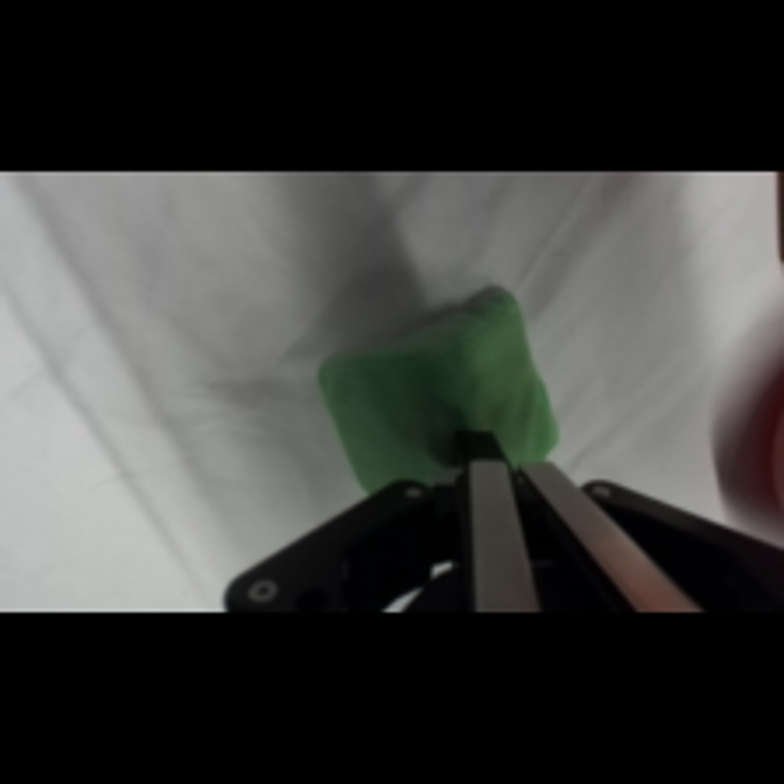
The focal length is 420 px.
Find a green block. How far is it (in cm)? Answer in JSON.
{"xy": [397, 411], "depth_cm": 16.9}
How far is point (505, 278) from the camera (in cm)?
19.4
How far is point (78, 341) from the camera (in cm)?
18.6
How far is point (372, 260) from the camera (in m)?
0.187
